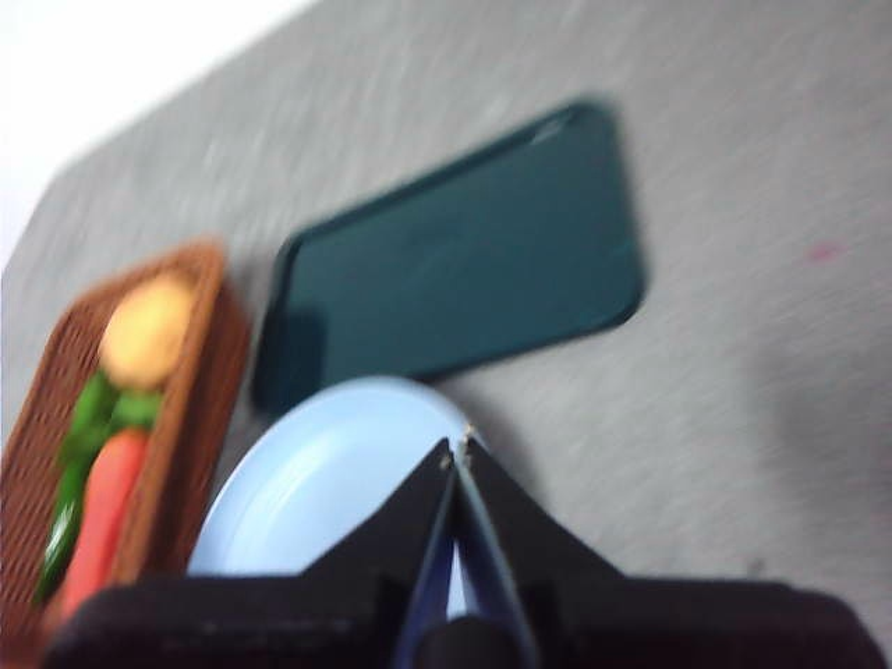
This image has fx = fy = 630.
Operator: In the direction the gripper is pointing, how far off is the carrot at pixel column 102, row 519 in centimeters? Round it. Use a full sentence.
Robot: For the fingertips to be even with the carrot at pixel column 102, row 519, the arm must advance 21 centimetres.
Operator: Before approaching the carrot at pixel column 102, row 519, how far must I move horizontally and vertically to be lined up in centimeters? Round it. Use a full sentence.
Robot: For a straight-on approach to the carrot at pixel column 102, row 519, shift the end effector 21 centimetres left and 17 centimetres down.
